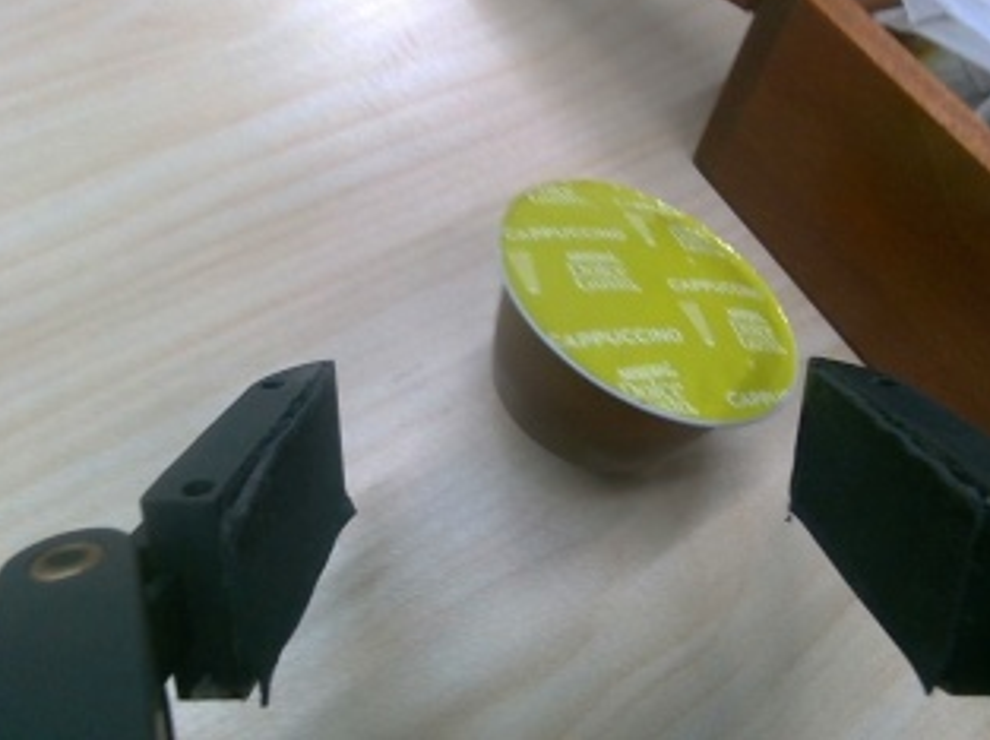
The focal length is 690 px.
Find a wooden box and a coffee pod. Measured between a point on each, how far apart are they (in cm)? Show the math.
Wooden box: pixel (963, 260), depth ~ 11.4 cm
Coffee pod: pixel (643, 343), depth ~ 11.0 cm
Offset across the image ~ 5.7 cm
Depth offset = 11.4 - 11.0 = 0.4 cm
Total distance = sqrt(offset across the image**2 + depth offset**2) = sqrt(5.7**2 + 0.4**2) = 5.7 cm
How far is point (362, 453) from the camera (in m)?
0.133
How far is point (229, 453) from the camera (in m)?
0.072
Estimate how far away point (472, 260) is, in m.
0.151
